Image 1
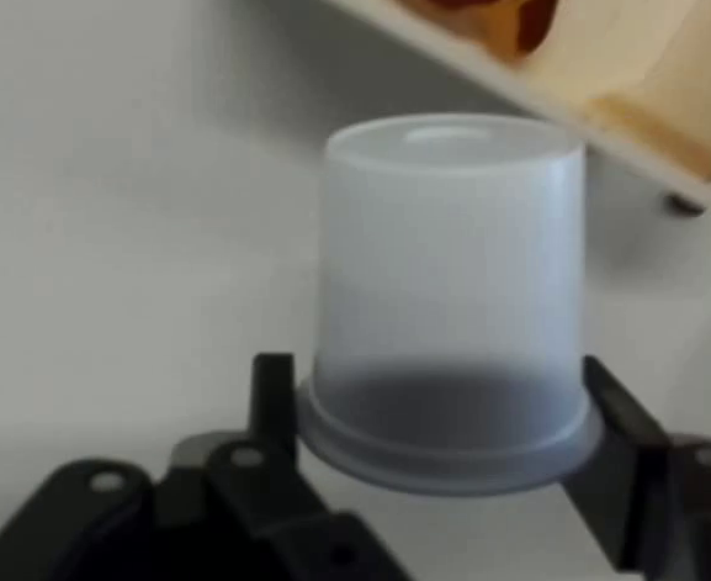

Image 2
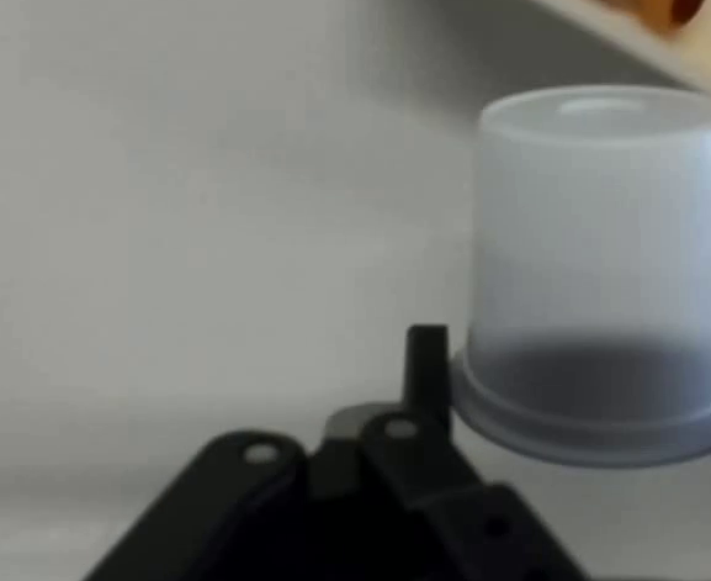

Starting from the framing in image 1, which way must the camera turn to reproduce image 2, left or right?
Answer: Left
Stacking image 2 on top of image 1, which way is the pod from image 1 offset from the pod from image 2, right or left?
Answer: Left
